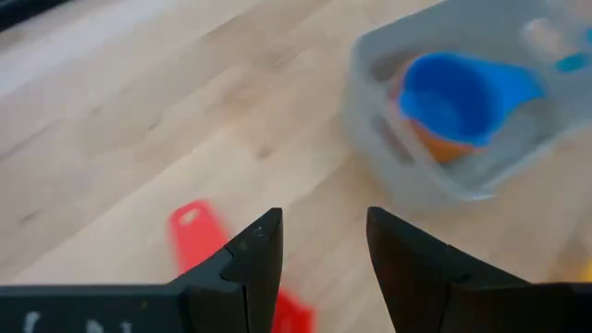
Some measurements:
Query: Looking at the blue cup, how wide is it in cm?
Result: 9.0
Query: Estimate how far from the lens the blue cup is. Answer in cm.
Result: 24.4
